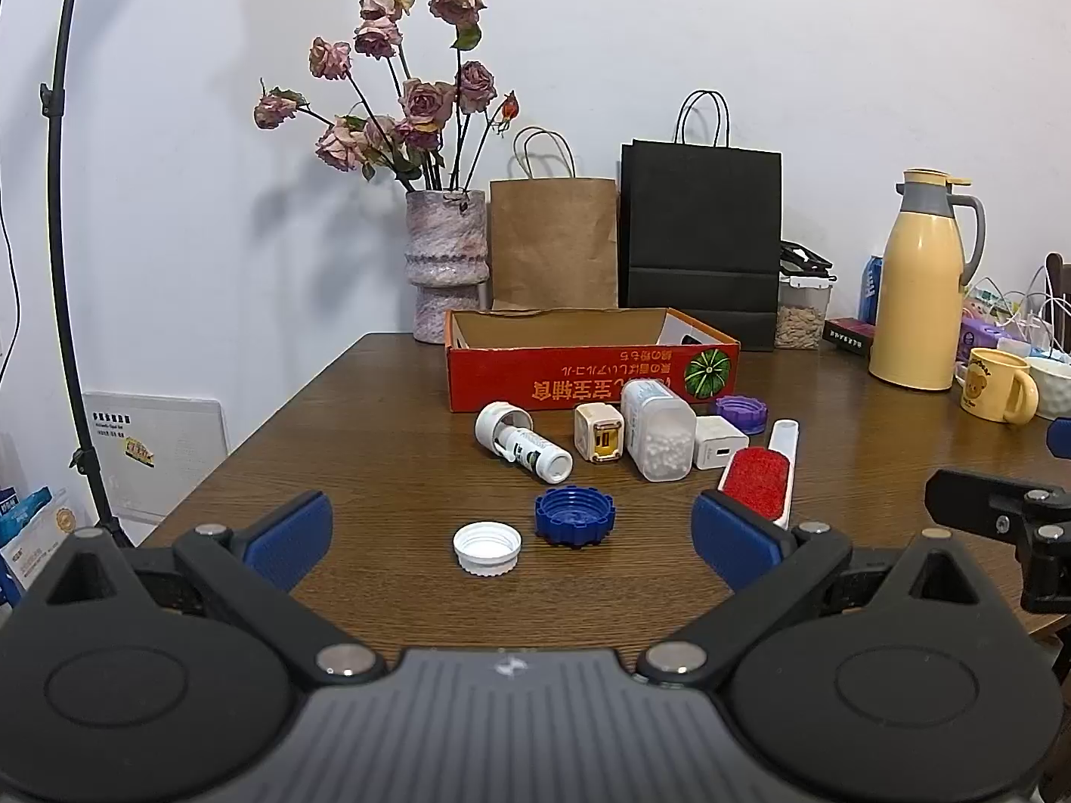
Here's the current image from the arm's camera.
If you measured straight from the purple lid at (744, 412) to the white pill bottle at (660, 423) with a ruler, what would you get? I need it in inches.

Straight line: 5.8 inches.

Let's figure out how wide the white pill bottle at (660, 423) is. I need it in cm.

Approximately 5.7 centimeters.

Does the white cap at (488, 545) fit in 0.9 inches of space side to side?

No

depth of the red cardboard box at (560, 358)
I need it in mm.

Roughly 584 millimeters from the viewpoint.

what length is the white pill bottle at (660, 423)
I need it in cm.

About 8.4 centimeters.

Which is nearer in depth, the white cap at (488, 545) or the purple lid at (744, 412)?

The white cap is closest.

